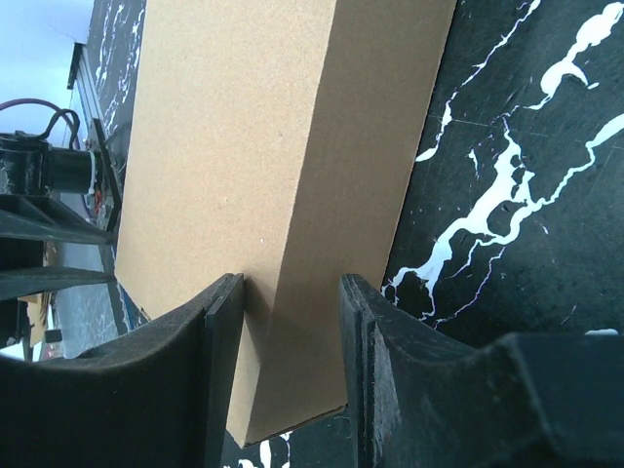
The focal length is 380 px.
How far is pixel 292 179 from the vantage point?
0.132 m

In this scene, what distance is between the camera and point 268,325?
0.455 ft

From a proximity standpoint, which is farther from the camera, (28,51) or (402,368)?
(28,51)

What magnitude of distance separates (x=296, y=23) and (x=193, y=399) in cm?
12.2

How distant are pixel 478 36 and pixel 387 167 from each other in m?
0.059

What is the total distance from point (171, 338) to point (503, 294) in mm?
112

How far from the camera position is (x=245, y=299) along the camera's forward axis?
5.81 inches

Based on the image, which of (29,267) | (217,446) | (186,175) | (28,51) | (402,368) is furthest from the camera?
(28,51)

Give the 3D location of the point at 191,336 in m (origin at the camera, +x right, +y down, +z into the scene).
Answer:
(-0.028, 0.023, 0.088)

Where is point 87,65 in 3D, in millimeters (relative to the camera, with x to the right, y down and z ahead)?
(-390, -297, 656)

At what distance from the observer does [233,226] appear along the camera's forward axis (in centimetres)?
15.7

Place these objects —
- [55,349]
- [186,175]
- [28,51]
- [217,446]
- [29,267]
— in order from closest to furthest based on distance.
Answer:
1. [217,446]
2. [186,175]
3. [29,267]
4. [28,51]
5. [55,349]

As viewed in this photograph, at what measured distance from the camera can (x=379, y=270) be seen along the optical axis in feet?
0.554

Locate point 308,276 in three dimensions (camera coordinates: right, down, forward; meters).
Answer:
(-0.002, 0.014, 0.143)

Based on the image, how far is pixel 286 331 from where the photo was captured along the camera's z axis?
143 mm

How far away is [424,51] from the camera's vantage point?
0.147 meters

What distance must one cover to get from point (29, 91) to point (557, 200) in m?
0.890

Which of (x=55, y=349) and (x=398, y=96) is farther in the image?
(x=55, y=349)

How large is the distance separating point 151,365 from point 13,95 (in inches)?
34.73

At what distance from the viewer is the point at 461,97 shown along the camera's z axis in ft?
0.486

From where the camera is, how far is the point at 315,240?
142mm

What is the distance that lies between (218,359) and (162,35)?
19.6 cm

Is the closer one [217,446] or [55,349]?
[217,446]
